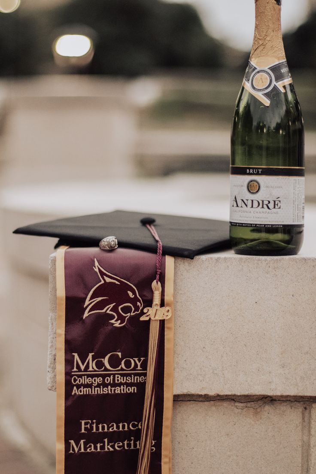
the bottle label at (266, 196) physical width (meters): 0.084
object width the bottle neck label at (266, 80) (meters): 0.057
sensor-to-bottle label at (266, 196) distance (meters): 1.040
